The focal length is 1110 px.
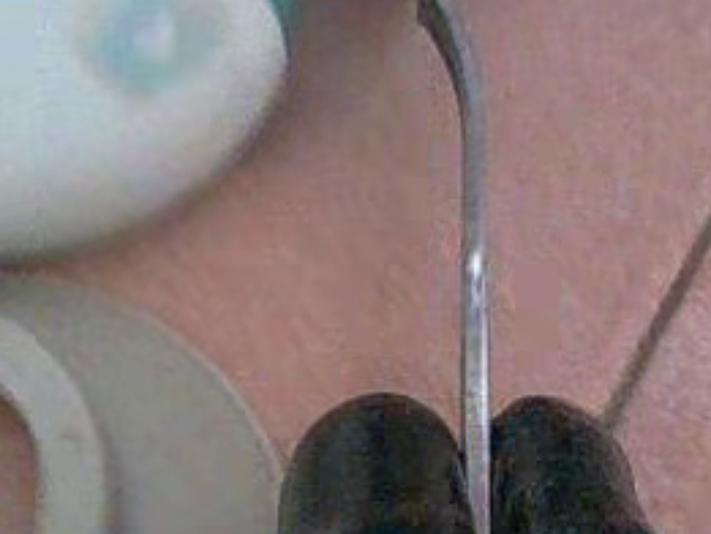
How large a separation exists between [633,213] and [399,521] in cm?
7.9

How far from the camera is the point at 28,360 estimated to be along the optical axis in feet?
0.39

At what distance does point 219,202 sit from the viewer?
5.75 inches

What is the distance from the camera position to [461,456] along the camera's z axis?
103mm

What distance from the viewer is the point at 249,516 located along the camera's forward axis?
112mm

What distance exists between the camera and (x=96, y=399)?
0.396 feet

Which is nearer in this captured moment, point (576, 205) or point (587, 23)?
point (576, 205)

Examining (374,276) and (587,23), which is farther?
(587,23)

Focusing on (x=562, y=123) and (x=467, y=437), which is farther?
(x=562, y=123)

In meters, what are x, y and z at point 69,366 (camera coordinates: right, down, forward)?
(-0.032, 0.011, 0.124)

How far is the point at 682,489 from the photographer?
11.2 cm

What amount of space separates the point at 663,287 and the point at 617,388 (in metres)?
0.02

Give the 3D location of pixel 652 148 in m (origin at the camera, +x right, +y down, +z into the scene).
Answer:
(0.041, -0.016, 0.151)

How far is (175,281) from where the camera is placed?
0.450 ft

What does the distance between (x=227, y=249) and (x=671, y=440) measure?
0.197 feet

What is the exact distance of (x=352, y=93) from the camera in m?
0.16

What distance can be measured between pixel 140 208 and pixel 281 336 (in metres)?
0.02
